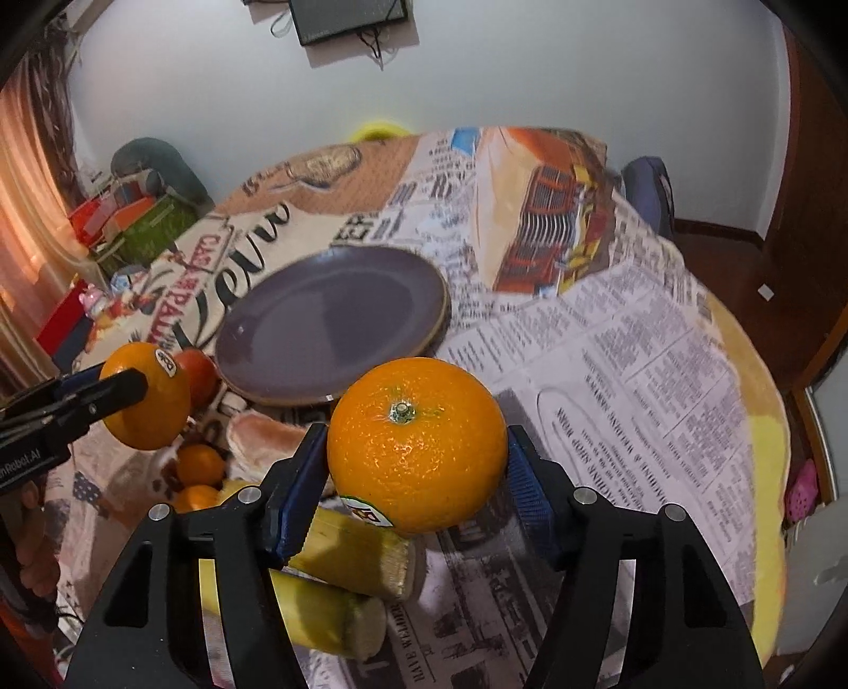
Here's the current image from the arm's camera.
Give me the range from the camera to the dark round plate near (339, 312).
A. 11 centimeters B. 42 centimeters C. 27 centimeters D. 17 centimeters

C. 27 centimeters

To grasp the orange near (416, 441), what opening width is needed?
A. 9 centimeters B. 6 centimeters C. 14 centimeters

B. 6 centimeters

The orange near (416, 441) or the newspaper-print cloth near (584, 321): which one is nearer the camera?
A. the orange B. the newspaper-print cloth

A. the orange

